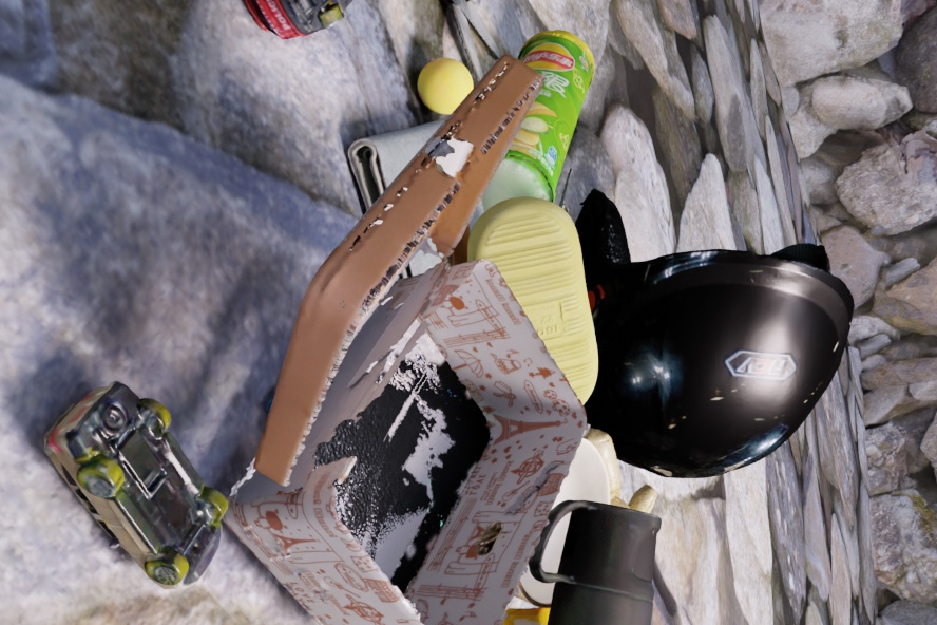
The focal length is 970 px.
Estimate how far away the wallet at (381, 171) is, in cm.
66.1
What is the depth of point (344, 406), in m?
0.54
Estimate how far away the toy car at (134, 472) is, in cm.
39.2
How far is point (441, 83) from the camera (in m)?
0.68
